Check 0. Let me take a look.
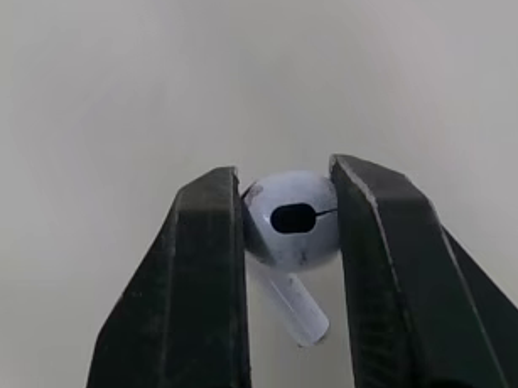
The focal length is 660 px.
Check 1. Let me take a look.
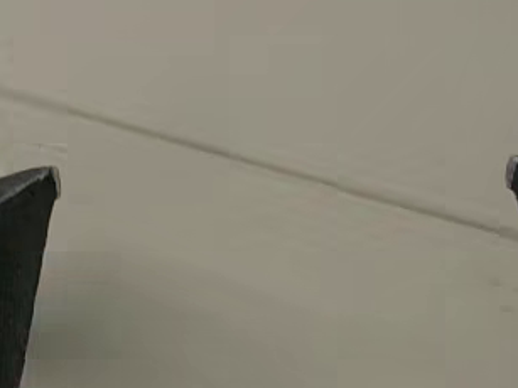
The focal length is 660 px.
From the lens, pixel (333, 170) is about 12 inches away.
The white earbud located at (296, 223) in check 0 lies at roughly 4 inches from the camera.
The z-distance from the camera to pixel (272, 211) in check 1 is 11 inches.
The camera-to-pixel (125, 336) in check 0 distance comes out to 3 inches.
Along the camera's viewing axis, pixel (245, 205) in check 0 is 4 inches out.
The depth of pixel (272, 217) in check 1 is 11 inches.
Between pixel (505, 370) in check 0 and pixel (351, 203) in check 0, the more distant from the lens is pixel (351, 203) in check 0.
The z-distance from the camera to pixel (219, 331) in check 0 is 3 inches.
